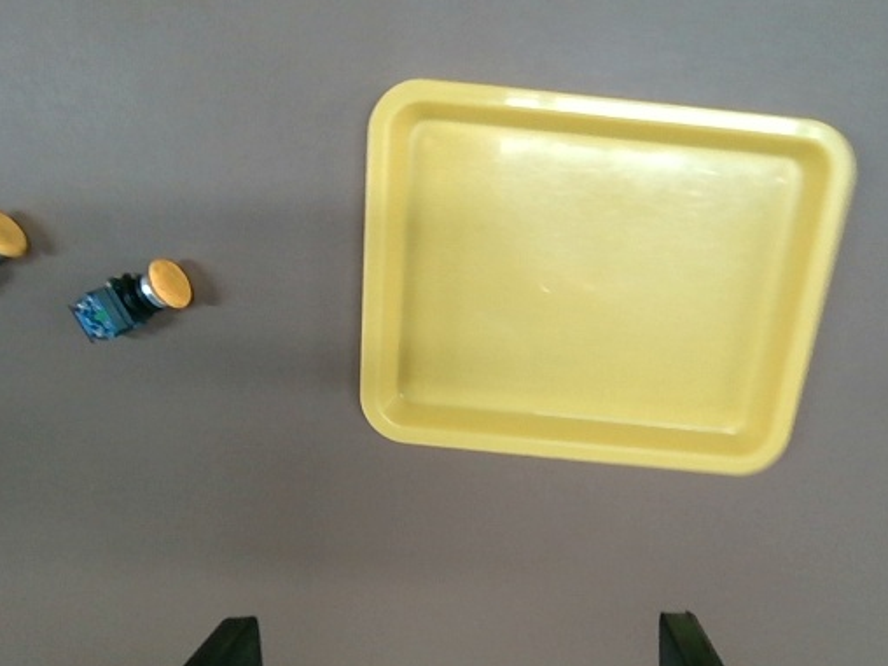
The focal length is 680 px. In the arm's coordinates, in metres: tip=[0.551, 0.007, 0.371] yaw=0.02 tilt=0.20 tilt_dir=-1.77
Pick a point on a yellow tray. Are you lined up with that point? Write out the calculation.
Yellow tray: pixel (588, 107)
Spot straight below the gripper: (506, 310)
Error right in the image: about 0.058 m
Error up in the image: about 0.144 m
Image right, in the arm's axes = (cos(yaw), sin(yaw)) = (cos(0.02), sin(0.02)) = (1.000, 0.020)
Image up, in the arm's axes = (-sin(yaw), cos(yaw)) = (-0.020, 1.000)
Move = error right * image right + error up * image up = 0.058 * (1.000, 0.020) + 0.144 * (-0.020, 1.000) = (0.055, 0.145) m
New position = tip + move = (0.551, 0.007) + (0.055, 0.145) = (0.606, 0.152) m
Length of the move = sqrt(0.055^2 + 0.145^2) = 0.155 m
Lined up (within 0.02 m)? 0.155 >= 0.02, so no
